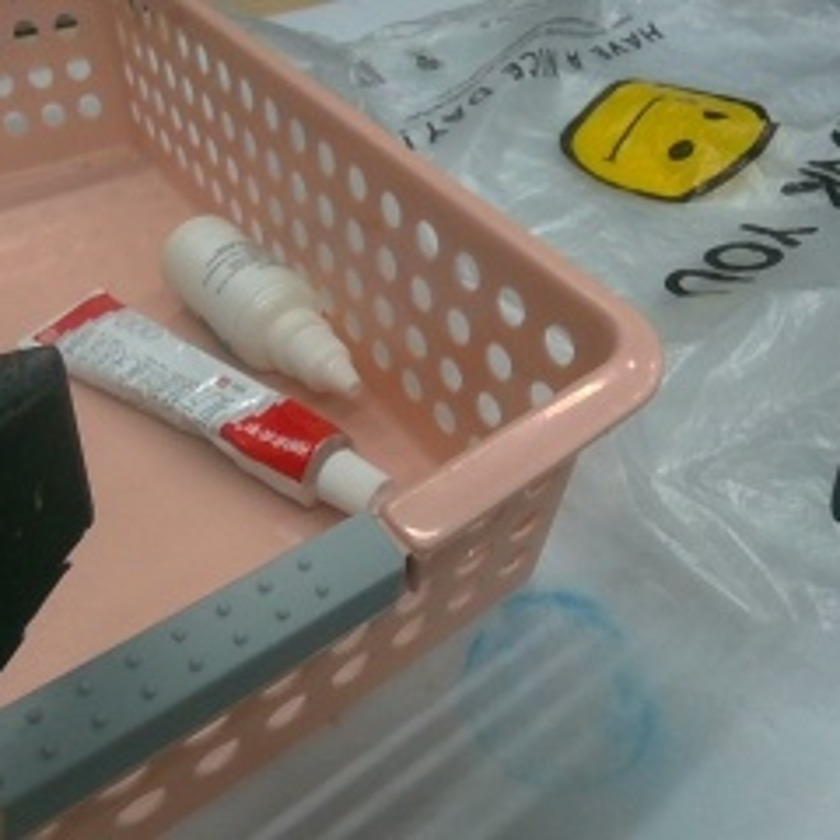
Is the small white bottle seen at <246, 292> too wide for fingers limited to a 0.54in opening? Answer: yes
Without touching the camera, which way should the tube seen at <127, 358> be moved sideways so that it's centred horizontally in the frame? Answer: right
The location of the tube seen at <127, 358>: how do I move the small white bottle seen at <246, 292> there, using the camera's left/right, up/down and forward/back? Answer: left: 1.4in; down: 0.8in; forward: 0.1in
